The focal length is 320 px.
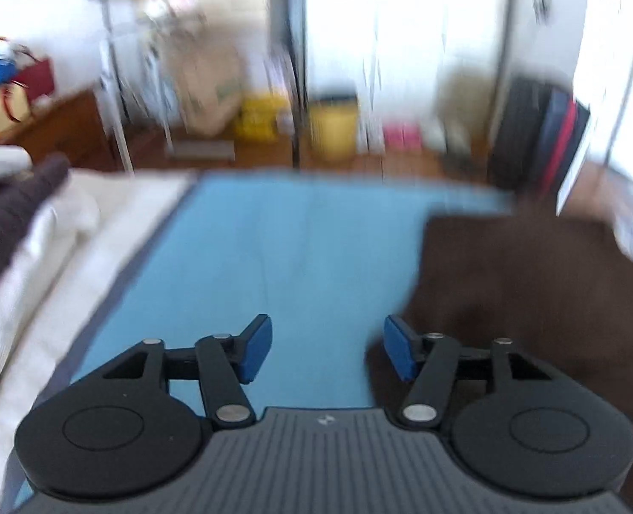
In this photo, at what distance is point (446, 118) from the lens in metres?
1.556

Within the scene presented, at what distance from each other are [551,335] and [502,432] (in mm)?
230

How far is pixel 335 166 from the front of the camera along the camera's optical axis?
1.348 m

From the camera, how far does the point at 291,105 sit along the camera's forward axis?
1.500 meters

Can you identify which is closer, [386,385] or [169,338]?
[386,385]

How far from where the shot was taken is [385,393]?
205 mm

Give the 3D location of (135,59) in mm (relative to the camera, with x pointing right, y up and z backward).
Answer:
(-1036, 1111, -1326)

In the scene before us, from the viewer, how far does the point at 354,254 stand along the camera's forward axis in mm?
313

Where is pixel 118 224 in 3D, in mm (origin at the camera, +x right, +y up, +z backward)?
(-264, 42, -363)

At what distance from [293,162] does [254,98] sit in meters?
0.518

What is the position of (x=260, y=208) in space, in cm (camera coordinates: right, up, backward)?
(-6.6, 5.7, -37.3)

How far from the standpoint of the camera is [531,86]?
77.4 centimetres

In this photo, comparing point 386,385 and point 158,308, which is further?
point 158,308

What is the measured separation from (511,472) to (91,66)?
1.834 metres

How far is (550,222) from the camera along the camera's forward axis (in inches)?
12.90

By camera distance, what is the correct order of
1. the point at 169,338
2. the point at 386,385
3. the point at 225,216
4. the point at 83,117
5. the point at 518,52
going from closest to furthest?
the point at 386,385
the point at 169,338
the point at 225,216
the point at 83,117
the point at 518,52

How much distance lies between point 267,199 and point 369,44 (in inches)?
53.89

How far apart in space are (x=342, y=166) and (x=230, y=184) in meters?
1.006

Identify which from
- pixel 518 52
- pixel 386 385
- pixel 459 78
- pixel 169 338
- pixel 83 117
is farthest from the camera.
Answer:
pixel 459 78

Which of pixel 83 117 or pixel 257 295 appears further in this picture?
pixel 83 117

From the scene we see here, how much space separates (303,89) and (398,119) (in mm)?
545

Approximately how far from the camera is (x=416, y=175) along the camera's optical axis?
1311 millimetres

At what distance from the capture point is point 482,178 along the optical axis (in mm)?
1265
